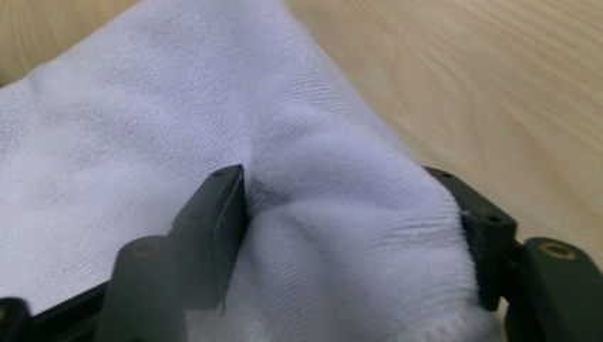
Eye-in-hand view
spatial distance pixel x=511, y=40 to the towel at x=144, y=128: 15.9 centimeters
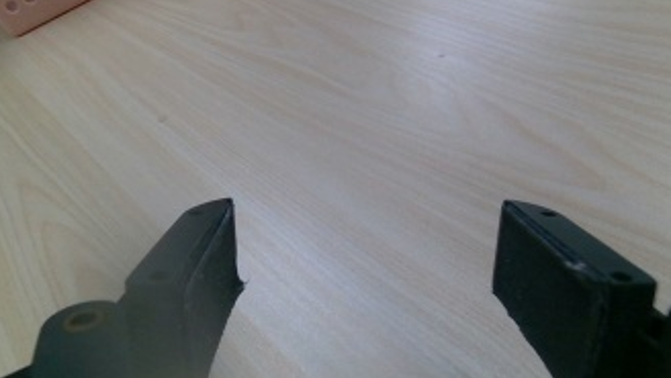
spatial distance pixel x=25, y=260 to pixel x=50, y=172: 5.9 centimeters
